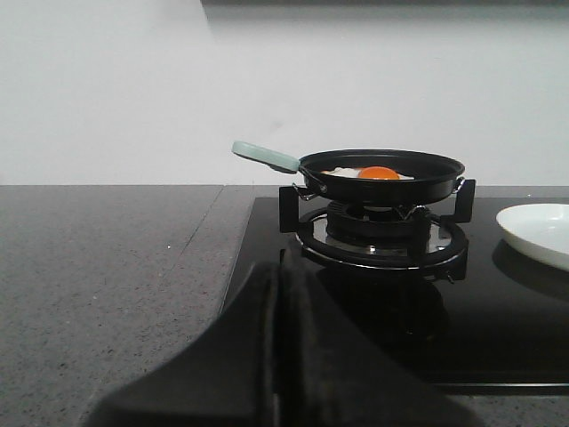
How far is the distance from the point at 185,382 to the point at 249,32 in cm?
68.1

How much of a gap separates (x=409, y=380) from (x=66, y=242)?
503mm

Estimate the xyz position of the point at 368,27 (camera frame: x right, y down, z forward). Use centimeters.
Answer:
(12.9, -25.9, 68.1)

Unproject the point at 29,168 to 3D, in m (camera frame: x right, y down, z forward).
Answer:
(-0.435, -0.043, 0.749)

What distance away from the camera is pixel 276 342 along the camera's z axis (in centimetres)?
9.2

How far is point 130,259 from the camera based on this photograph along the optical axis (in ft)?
1.451

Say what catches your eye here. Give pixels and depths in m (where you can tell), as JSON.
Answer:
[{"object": "plate", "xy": [538, 231], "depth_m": 0.489}, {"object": "black frying pan", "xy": [382, 173]}]

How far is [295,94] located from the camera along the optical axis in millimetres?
710

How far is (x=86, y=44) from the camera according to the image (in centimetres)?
68.8

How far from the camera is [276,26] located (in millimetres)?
680

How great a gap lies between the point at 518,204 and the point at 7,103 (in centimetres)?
80.1

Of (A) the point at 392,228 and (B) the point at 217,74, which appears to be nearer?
(A) the point at 392,228

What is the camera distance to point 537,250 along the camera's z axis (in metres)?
0.397

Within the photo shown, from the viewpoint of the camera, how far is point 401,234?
41.6cm

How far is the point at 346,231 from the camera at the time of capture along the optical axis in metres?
0.439

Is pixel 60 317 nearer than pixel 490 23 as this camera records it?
Yes

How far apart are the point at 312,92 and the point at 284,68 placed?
0.060 metres

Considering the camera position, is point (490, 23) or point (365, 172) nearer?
point (365, 172)
